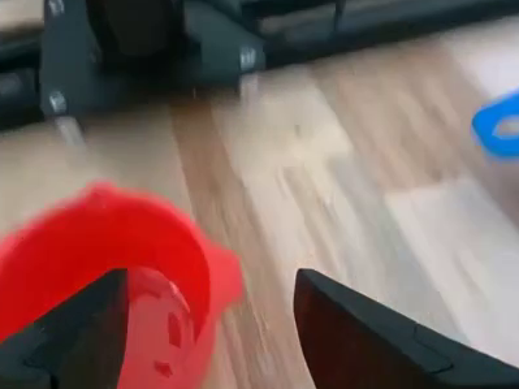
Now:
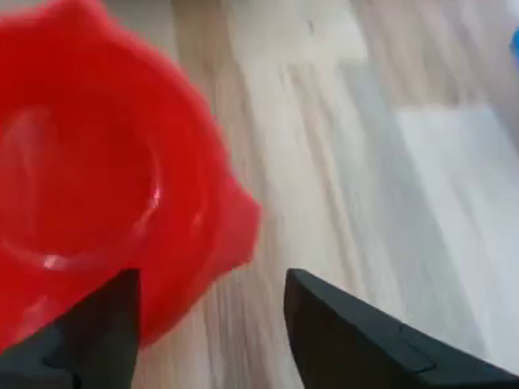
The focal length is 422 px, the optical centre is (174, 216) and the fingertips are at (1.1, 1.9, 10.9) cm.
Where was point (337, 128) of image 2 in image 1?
[334, 218]
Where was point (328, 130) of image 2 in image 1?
[326, 223]
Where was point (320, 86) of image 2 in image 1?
[314, 183]
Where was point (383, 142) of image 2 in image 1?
[377, 226]
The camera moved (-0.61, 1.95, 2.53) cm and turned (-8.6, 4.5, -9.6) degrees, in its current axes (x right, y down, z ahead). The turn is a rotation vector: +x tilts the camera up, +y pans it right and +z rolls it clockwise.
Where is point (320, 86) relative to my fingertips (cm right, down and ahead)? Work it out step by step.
In image 1: (314, 183)
Lens distortion: small
Without the rotation = (314, 183) rotated by (8.6, -4.5, 9.6) degrees = (289, 141)
Shift in y = 141 - 86 = 55 px
Pixels from centre = 141 - 216 = -75 px
Depth = (focal length · move down - pixels from centre · move ahead) / shift = (422 · 1.95 - (-75) · 2.53) / 55 = (822.9 - (-189.75)) / 55 = 1012.65 / 55 = 18.4 cm
Right of the camera = (x - centre x) · depth / focal length = (320 - 174) · 18.4 / 422 = 6.4 cm
Down from the camera = (y - centre y) · depth / focal length = (86 - 216) · 18.4 / 422 = -5.7 cm
From the fingertips = (right, down, depth) - fingertips = (6.4, -5.7, 18.4) - (1.1, 1.9, 10.9) = (5.3, -7.6, 7.5) cm
Between the fingers? no
